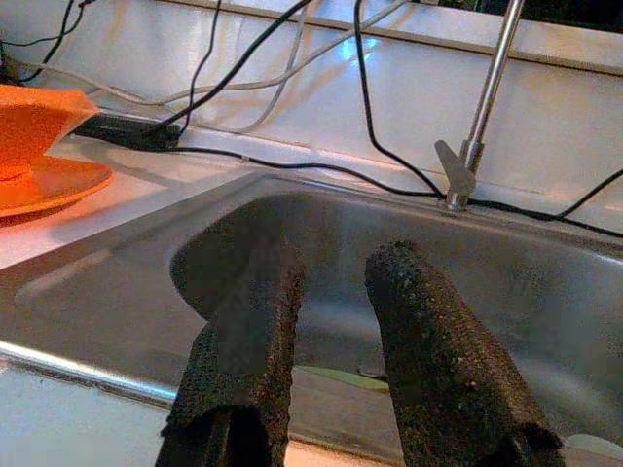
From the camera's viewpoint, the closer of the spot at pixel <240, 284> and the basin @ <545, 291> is the spot at pixel <240, 284>.
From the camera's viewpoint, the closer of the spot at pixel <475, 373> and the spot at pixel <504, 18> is the spot at pixel <475, 373>.
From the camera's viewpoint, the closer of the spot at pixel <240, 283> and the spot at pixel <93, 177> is the spot at pixel <240, 283>.
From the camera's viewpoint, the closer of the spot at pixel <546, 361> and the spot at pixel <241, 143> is the spot at pixel <546, 361>.
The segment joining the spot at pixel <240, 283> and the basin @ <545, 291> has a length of 48 centimetres.
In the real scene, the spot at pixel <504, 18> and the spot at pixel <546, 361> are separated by 40 centimetres, point to point.
